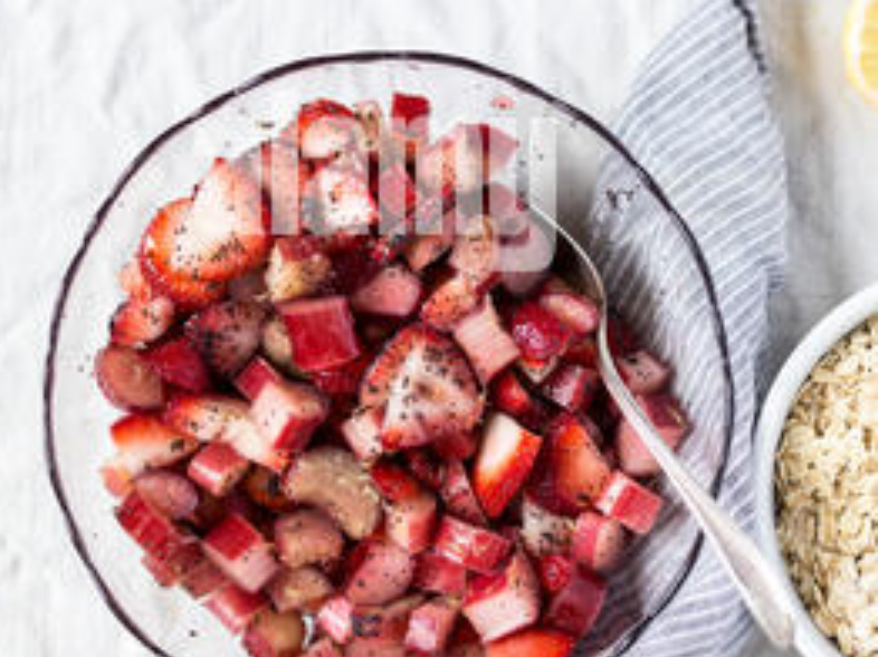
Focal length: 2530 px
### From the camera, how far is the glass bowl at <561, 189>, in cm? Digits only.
87.1

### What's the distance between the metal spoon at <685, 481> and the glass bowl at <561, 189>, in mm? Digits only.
120

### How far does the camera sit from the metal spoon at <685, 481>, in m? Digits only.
0.805

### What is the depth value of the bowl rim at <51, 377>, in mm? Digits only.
837

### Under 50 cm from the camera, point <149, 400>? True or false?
False

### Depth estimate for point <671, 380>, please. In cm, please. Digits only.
84.3

